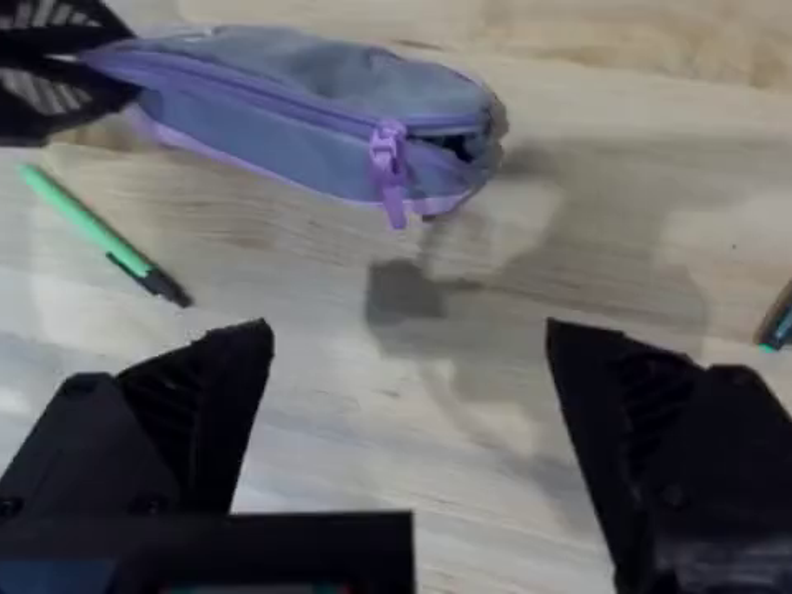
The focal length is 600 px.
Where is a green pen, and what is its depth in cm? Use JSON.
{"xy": [149, 274], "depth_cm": 38.8}
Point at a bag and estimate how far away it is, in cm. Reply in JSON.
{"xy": [350, 121], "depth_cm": 27.2}
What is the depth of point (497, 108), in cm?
34.6
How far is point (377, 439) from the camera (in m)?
0.385
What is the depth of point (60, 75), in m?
0.285
